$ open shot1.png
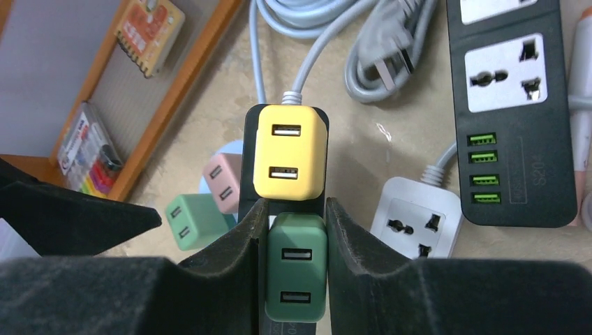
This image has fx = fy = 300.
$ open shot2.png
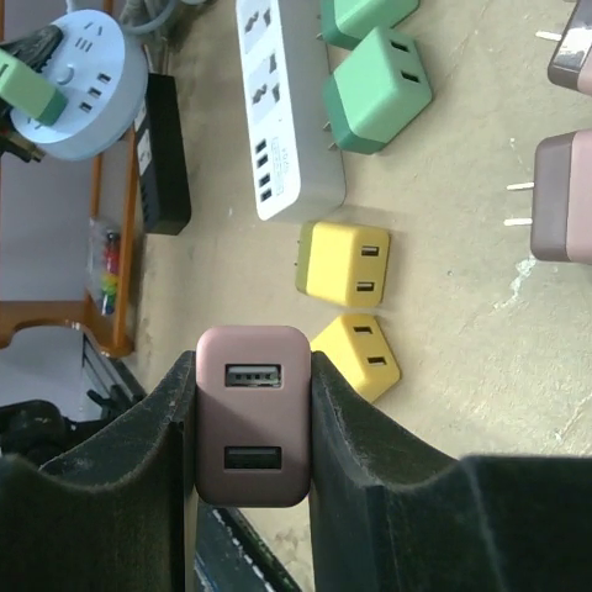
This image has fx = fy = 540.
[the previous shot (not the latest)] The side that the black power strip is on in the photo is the right.
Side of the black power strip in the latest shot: left.
